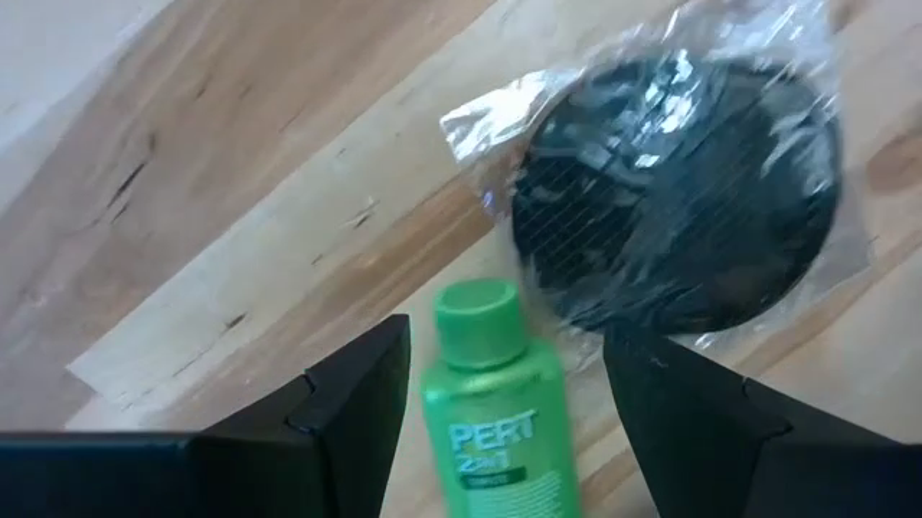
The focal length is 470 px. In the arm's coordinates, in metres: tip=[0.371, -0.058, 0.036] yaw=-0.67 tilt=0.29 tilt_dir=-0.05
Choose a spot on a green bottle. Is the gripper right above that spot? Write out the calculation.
Green bottle: at (494, 402)
Spot straight below the gripper: (503, 341)
Gap right in the picture ≈ -0.003 m
Gap up in the picture ≈ -0.015 m
Picture right, in the arm's axes = (cos(yaw), sin(yaw)) = (cos(-0.67), sin(-0.67)) = (0.784, -0.621)
Picture up, in the arm's axes = (-sin(yaw), cos(yaw)) = (0.621, 0.784)
Move = gap right · picture right + gap up · picture up = -0.003 · (0.784, -0.621) + (-0.015) · (0.621, 0.784) = (-0.012, -0.010) m
Target = tip + move = (0.371, -0.058) + (-0.012, -0.010) = (0.359, -0.068) m
Distance to move = √((-0.012)² + (-0.010)²) = 0.016 m
Lined up (within 0.02 m)? 0.016 < 0.02, so yes
